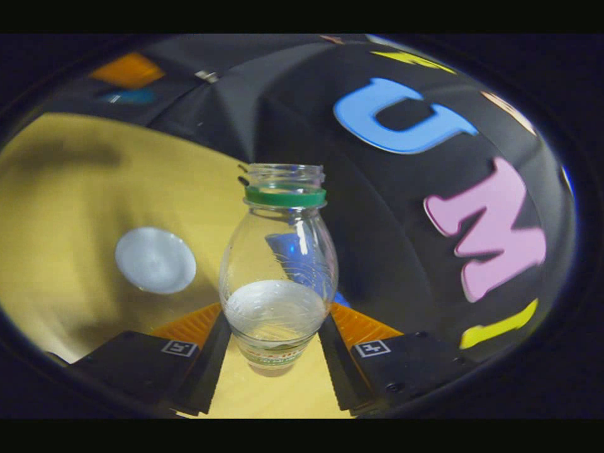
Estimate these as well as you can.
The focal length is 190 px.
Please compare the surface at (421, 304) and the surface at (304, 302) and say which is nearer to the camera.
Answer: surface at (304, 302)
how about the surface at (238, 314), is it farther than 50 millimetres from the camera
(yes/no)
Answer: Yes
Given the surface at (275, 219) and the surface at (180, 129), return the one farther from the camera.
Answer: surface at (180, 129)
Order the surface at (355, 156) and the surface at (237, 236) by distance to the camera: which is closest?
Answer: surface at (237, 236)
